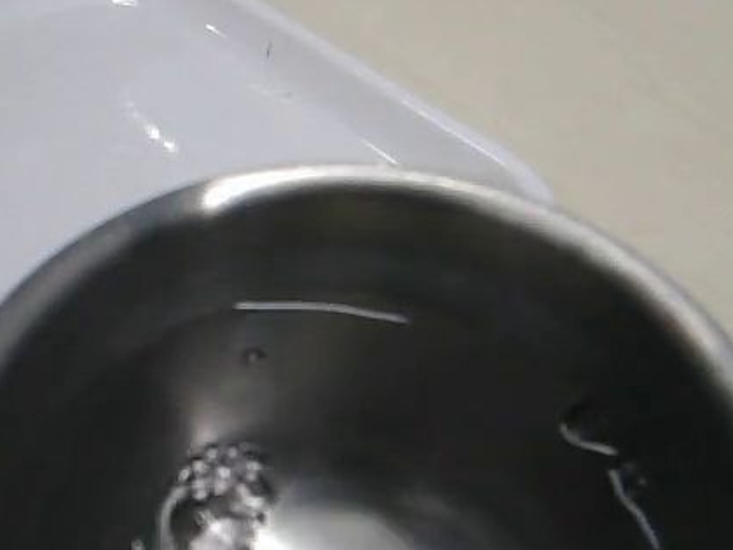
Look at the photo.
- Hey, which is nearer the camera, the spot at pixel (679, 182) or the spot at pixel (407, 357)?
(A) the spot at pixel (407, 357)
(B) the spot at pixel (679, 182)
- (A) the spot at pixel (407, 357)
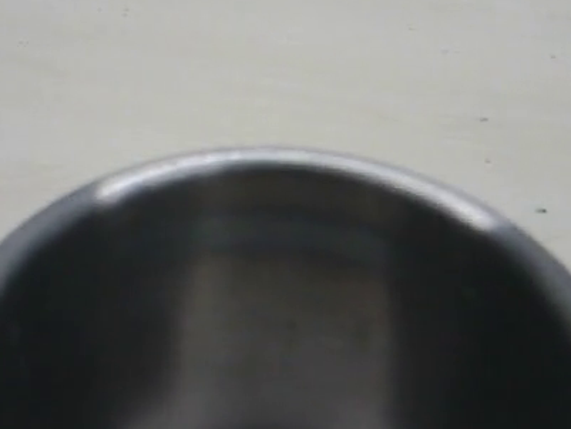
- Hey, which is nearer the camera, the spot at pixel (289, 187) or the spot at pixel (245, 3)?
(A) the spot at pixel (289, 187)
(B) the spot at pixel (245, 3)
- (A) the spot at pixel (289, 187)
